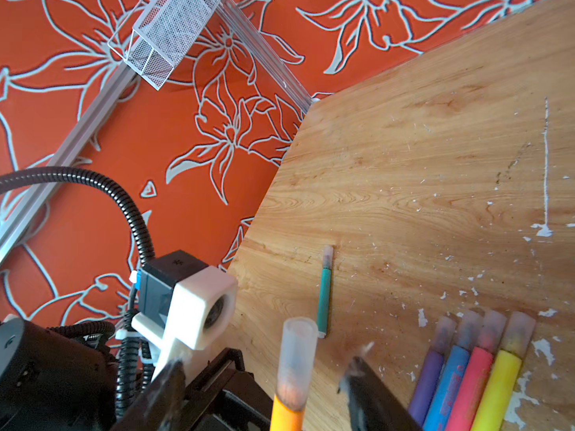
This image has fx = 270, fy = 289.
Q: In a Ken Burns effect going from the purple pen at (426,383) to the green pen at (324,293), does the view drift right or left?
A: left
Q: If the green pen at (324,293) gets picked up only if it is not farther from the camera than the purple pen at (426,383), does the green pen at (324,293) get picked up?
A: no
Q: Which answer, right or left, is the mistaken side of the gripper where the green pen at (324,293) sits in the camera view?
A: left
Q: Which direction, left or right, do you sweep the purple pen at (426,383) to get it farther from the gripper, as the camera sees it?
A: right
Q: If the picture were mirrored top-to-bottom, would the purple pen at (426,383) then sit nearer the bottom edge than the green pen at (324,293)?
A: no
